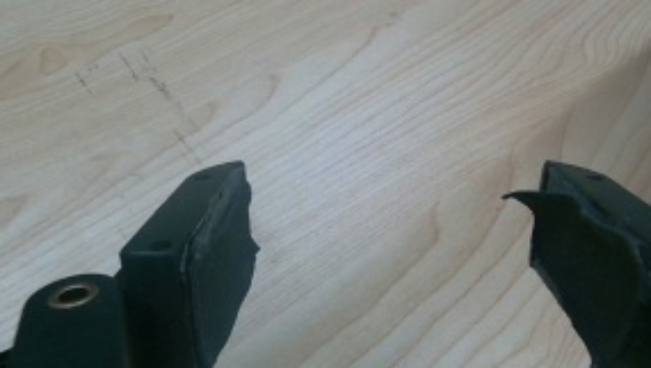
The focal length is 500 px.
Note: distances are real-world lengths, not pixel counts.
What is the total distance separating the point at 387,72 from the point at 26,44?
16.6cm

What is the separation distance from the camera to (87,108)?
220mm

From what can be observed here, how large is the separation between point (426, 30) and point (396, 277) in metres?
0.146

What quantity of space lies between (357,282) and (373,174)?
5.1cm

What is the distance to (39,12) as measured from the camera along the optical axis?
0.799 ft

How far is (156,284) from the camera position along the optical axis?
74mm

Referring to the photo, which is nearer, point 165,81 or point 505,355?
point 505,355

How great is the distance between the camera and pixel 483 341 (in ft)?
0.614

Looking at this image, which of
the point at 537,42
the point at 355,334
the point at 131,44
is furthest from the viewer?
the point at 537,42

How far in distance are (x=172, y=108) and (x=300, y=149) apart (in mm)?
59

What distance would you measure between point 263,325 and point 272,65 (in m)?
0.127

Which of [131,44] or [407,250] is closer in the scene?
[407,250]

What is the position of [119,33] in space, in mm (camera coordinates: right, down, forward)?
(-96, -71, 244)

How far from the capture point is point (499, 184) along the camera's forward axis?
0.226 metres

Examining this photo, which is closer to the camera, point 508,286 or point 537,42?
point 508,286

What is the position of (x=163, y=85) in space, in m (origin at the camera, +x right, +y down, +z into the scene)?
(-0.073, -0.044, 0.231)

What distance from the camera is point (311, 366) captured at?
0.577ft

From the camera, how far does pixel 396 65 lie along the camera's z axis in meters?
0.256

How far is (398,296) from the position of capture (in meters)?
0.193

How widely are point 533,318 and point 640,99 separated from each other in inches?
6.13

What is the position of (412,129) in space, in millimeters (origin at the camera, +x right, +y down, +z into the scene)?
(42, -26, 236)

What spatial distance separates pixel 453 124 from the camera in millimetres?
241

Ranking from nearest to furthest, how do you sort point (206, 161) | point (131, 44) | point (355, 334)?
point (355, 334), point (206, 161), point (131, 44)
